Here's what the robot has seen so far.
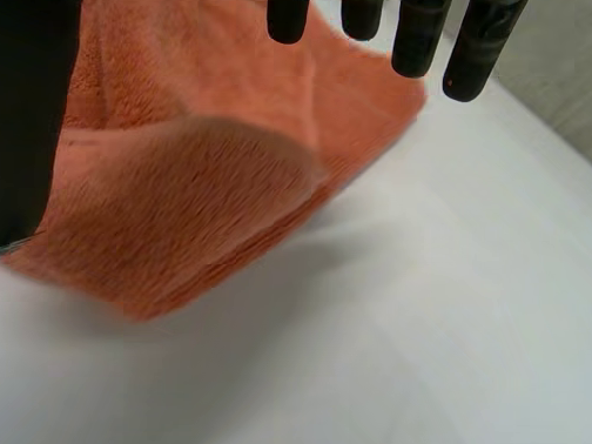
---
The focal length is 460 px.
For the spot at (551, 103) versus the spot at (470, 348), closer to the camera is the spot at (470, 348).
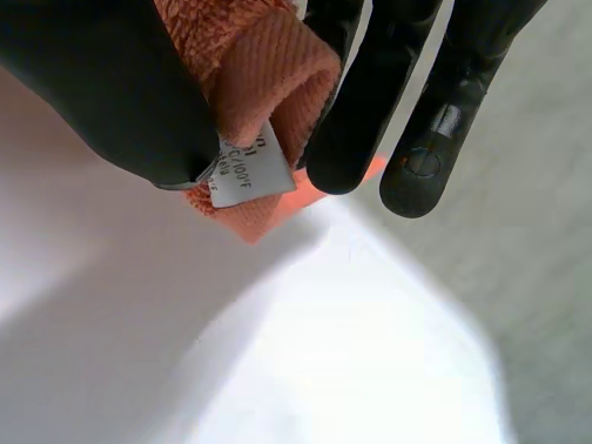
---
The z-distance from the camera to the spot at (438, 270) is sixty-three centimetres.
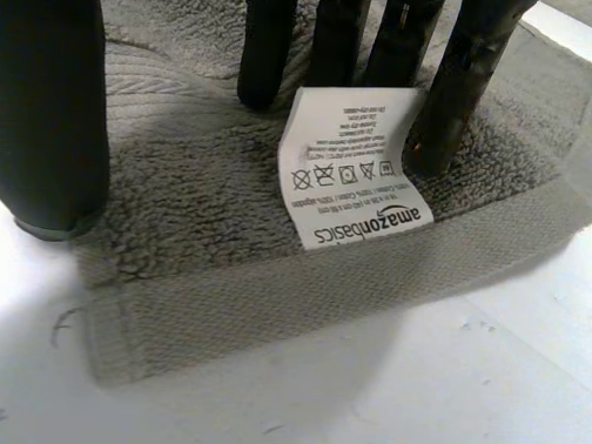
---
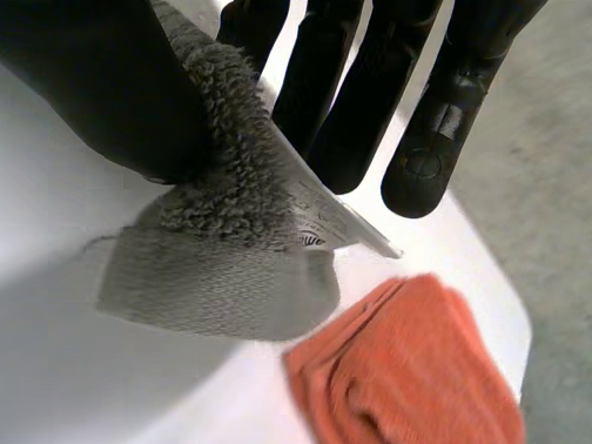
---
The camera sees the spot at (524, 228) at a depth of sixty-eight centimetres.
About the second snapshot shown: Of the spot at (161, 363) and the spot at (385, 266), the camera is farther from the spot at (385, 266).
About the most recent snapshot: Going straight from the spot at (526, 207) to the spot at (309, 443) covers fifty centimetres.
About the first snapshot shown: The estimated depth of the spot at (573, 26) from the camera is sixty-one centimetres.
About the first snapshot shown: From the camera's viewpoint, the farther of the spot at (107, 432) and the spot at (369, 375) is the spot at (369, 375).
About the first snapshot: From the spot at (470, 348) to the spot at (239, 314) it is twelve centimetres.
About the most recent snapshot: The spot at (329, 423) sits thirty centimetres from the camera.
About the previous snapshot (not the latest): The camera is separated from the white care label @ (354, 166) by fourteen centimetres.
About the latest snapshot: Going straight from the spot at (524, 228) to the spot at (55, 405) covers sixty-four centimetres.
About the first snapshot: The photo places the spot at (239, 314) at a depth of eighteen centimetres.
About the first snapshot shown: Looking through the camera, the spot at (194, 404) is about fifteen centimetres away.
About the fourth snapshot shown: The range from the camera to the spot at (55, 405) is twenty-two centimetres.
